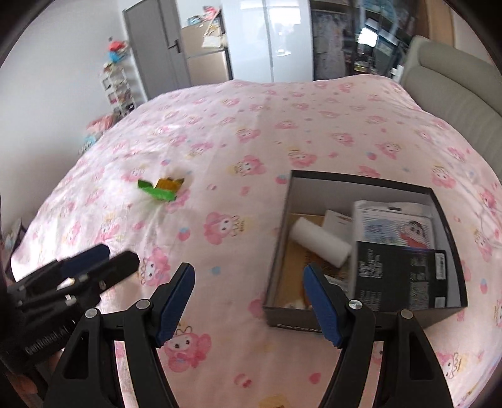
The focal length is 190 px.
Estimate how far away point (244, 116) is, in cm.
67.9
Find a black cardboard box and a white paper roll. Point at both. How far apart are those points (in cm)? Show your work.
Black cardboard box: pixel (314, 193), depth ≈ 34.3 cm
White paper roll: pixel (325, 244), depth ≈ 27.9 cm
Offset in the image plane ≈ 8.5 cm
Depth offset = 34.3 − 27.9 = 6.4 cm
Total distance = √(offset in the image plane² + depth offset²) = √(8.5² + 6.4²) = 10.6 cm
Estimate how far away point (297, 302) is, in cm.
26.6
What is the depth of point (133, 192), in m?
0.467
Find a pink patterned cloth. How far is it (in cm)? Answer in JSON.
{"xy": [234, 138], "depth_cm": 58.2}
